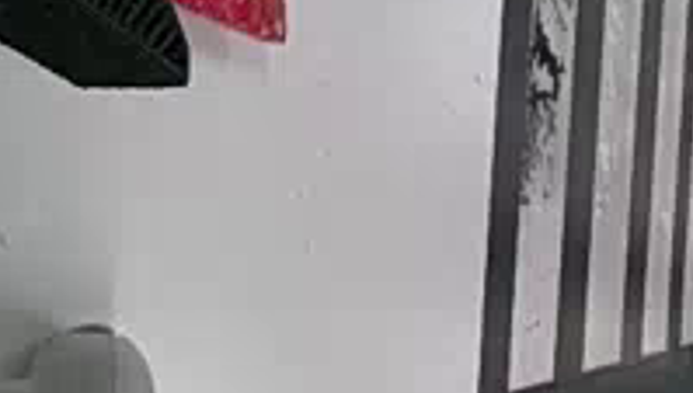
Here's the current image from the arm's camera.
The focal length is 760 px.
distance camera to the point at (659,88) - 388.4 cm.
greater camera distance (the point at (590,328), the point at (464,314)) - The point at (590,328).
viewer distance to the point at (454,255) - 54.2 cm.
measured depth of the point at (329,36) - 43.6 cm.
